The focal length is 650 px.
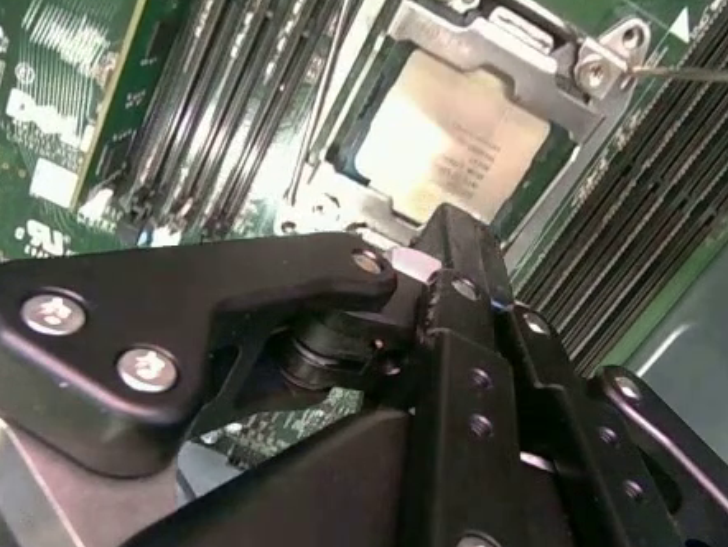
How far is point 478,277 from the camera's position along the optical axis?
0.141 m

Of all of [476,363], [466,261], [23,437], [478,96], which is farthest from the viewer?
[478,96]

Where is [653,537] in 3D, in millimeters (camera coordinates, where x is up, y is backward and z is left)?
(-32, -75, -34)

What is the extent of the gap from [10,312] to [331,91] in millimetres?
127

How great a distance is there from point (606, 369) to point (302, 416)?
0.452 ft

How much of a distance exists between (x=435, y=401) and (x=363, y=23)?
12.1cm

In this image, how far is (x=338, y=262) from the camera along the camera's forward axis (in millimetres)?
110

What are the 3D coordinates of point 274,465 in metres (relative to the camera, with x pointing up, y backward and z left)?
(-0.021, -0.073, 0.010)

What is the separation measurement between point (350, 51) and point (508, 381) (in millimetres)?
113

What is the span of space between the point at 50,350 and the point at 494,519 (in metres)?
0.049

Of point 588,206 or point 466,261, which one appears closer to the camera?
point 466,261

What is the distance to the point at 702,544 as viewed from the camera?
0.096 m

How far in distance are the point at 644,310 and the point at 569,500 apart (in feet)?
0.447

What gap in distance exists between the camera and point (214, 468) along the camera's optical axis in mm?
267

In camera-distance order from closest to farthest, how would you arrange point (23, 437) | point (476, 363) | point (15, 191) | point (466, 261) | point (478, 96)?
point (23, 437) → point (476, 363) → point (466, 261) → point (478, 96) → point (15, 191)

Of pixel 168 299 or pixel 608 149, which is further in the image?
pixel 608 149

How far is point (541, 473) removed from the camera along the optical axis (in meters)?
0.091

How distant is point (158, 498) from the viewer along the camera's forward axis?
0.069 meters

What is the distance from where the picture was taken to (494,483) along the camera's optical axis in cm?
7.3

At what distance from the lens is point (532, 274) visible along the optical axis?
7.92 inches

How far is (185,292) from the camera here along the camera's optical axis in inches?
3.35

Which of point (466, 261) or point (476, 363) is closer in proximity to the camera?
point (476, 363)

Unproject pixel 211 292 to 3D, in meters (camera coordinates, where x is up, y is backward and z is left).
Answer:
(-0.003, -0.088, 0.020)
